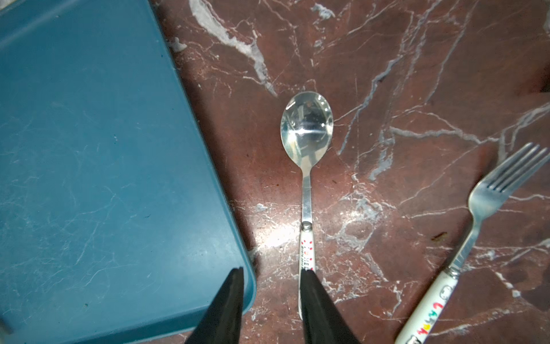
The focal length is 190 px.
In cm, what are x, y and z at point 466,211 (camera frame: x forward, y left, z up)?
(14.7, -15.0, -3.0)

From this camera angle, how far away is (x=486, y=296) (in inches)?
6.26

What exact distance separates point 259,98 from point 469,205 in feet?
0.575

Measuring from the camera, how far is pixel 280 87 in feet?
0.468

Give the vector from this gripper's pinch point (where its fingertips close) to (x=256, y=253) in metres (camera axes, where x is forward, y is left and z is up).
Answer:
(0.076, 0.014, -0.019)

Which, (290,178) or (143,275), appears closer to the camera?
(290,178)

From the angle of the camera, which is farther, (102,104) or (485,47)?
(102,104)

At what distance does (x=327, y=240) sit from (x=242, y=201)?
0.256ft

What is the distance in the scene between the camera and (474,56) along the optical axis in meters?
0.127

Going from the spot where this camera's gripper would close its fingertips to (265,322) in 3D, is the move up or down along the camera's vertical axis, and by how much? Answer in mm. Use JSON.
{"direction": "down", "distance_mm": 85}

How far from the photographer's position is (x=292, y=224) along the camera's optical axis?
16.3cm

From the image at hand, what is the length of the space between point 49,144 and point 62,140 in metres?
0.013

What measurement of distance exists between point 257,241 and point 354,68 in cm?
14.7

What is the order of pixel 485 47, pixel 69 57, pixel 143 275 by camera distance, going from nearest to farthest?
pixel 485 47 < pixel 69 57 < pixel 143 275

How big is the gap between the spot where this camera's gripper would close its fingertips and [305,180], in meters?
0.075

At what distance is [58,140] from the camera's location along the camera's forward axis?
0.160m

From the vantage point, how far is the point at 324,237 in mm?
162

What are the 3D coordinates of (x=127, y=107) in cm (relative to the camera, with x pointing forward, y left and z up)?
(15.0, 11.2, 4.5)

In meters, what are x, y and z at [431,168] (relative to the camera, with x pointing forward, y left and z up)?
(0.144, -0.120, 0.000)

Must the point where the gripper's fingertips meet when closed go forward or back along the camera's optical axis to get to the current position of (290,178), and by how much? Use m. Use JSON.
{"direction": "forward", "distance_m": 0.060}

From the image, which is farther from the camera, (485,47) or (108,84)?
(108,84)

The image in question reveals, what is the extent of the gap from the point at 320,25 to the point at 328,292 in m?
0.199

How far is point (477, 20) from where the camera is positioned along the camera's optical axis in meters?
0.123

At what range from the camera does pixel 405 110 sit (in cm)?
13.8

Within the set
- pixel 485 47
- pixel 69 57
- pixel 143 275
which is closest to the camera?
pixel 485 47

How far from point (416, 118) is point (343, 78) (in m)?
0.059

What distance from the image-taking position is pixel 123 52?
0.143 m
